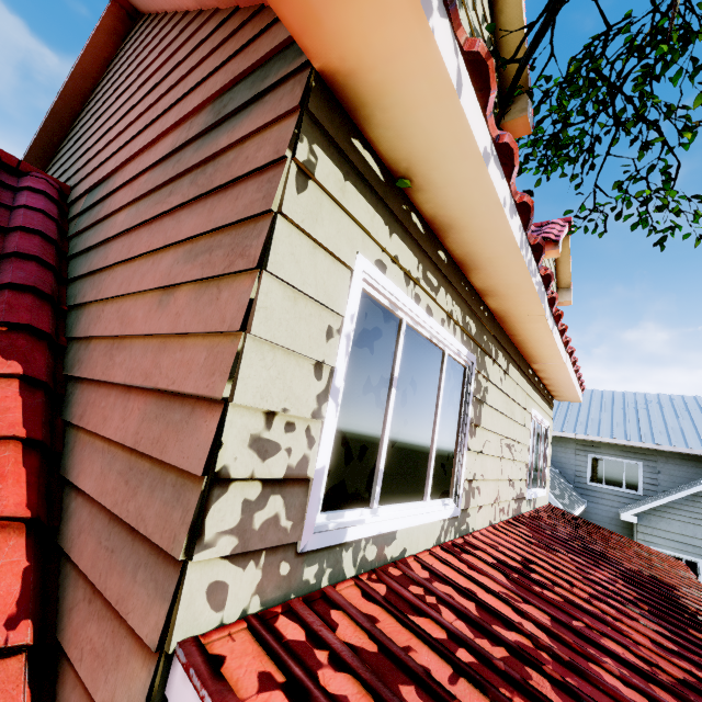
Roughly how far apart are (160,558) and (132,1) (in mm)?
6225

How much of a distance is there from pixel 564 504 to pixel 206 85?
13.0m

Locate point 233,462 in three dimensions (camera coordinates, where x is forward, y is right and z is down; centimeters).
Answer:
(121, -41, 38)

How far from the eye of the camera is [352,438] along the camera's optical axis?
1.86 metres

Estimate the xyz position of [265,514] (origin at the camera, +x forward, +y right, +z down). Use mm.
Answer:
(1331, -322, 622)

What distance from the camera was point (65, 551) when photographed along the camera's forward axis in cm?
154

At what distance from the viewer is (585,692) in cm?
154

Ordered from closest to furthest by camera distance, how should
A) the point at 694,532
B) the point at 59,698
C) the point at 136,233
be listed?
1. the point at 59,698
2. the point at 136,233
3. the point at 694,532

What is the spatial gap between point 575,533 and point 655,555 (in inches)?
74.2

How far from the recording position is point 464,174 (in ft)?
6.39

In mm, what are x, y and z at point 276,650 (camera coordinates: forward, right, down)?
(1147, -242, 981)

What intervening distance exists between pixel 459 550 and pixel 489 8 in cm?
507

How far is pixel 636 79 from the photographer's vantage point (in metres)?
4.03

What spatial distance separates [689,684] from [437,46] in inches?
133

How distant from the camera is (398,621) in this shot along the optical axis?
5.09 feet

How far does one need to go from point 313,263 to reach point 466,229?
140cm

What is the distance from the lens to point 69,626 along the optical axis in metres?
1.35

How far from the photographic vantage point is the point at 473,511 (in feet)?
10.9

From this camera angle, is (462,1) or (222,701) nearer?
(222,701)

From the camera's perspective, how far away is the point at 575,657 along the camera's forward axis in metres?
1.79

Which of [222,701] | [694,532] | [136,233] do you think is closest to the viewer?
[222,701]

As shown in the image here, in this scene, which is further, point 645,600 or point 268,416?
point 645,600

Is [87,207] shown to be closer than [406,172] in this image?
No
